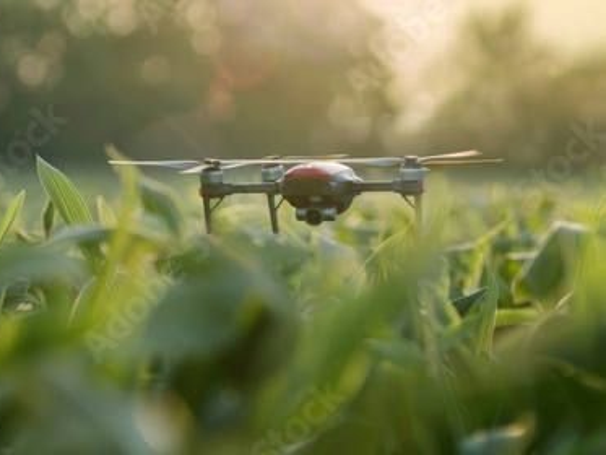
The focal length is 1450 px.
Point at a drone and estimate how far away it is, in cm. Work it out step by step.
Pixel: (314, 182)
Edge pixels: (109, 163), (499, 160)
Apparent size = √((499 - 109)² + (163 - 160)²) = 390 px
True size ≈ 45.0 cm
Distance from the camera = focal length × true size / apparent size = 1450 × 45.0 / 390 = 167.3 cm
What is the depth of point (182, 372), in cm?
93.6
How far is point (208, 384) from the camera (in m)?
0.932
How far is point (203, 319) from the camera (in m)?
0.893
